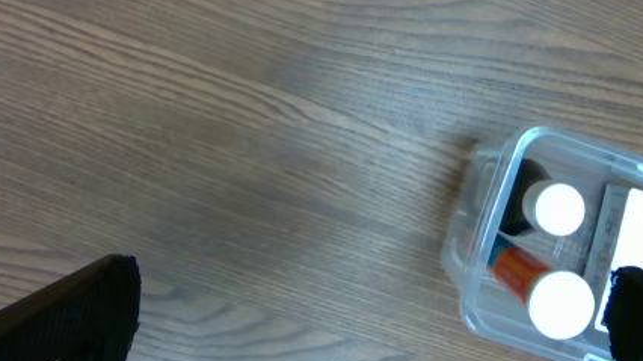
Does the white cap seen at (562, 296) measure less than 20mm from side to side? no
